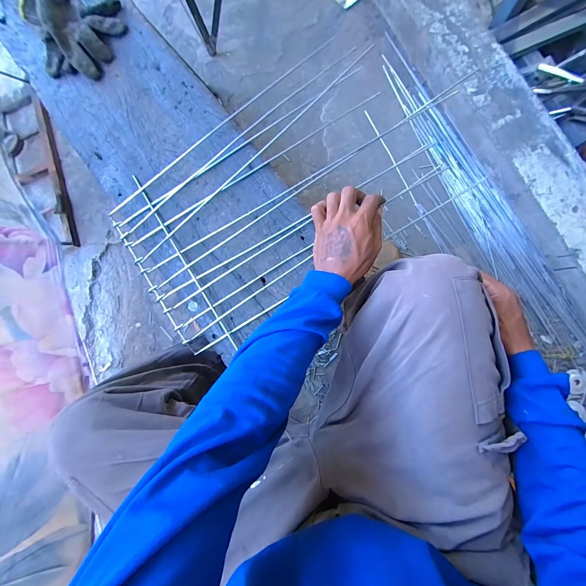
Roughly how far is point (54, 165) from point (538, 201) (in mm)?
1486

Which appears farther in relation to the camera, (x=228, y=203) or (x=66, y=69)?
(x=66, y=69)

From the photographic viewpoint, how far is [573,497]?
0.276m

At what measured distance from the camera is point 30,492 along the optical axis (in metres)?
0.676

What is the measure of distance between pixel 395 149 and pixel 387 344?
0.734 metres

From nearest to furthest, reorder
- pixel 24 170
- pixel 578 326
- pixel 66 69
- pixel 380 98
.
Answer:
1. pixel 66 69
2. pixel 578 326
3. pixel 380 98
4. pixel 24 170

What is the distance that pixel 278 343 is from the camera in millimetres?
309

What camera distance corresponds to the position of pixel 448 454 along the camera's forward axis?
1.003 feet

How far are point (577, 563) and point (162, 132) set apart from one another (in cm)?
75.1

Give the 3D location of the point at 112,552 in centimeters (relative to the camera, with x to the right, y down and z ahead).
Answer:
(-11.2, 16.1, 18.9)

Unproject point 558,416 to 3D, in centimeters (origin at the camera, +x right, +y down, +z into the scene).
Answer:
(28.9, 13.3, 30.0)

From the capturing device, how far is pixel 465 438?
30.1 centimetres

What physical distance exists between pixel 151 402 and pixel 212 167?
37.4cm

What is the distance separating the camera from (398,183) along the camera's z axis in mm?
803

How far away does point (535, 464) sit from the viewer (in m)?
0.306

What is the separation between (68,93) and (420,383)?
2.469 ft

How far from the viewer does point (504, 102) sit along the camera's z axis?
678mm

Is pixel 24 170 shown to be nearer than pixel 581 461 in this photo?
No

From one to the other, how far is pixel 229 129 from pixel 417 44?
0.697 meters

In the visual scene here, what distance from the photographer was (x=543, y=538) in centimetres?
28.7

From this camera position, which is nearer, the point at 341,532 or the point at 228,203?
the point at 341,532

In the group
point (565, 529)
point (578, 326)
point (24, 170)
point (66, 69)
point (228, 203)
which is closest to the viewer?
point (565, 529)

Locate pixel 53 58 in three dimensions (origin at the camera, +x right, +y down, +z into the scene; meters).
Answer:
(-0.431, -0.426, 0.508)
